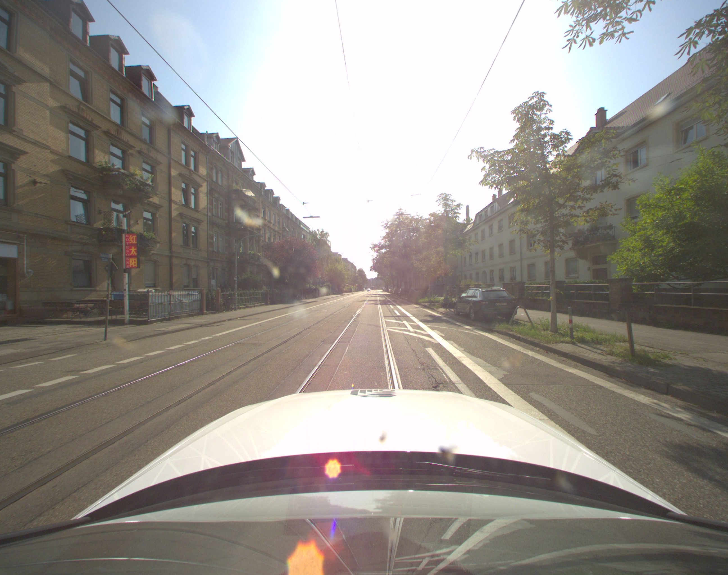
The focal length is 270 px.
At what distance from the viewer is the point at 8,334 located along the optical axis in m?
10.2

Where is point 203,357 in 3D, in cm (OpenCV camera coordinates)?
(-385, 165, 635)

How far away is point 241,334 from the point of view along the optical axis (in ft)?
31.6

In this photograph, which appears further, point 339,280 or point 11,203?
point 339,280

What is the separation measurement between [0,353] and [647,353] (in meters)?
15.6

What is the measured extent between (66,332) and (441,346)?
14.2 meters

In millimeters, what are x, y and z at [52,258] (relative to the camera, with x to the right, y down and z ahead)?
(-16424, -1405, 14135)

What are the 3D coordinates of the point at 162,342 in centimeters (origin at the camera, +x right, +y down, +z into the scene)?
(-652, 176, 860)

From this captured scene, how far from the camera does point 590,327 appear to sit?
27.1ft

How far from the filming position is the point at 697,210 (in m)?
9.48

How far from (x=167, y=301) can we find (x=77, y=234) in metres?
7.10

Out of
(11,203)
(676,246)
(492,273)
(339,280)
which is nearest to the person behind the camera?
(676,246)

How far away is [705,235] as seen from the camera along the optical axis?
896 centimetres

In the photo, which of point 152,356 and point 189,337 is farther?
point 189,337

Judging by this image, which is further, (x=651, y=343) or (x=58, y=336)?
(x=58, y=336)

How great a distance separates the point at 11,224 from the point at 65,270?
3014mm

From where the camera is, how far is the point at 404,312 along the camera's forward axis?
696 inches

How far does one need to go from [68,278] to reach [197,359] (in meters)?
15.4

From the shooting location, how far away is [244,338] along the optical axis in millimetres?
9066

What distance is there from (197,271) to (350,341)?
23722mm

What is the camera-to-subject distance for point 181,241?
76.6 ft

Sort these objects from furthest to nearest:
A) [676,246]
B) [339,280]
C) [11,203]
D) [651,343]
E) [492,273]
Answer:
1. [339,280]
2. [492,273]
3. [11,203]
4. [676,246]
5. [651,343]

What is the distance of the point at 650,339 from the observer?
22.7ft
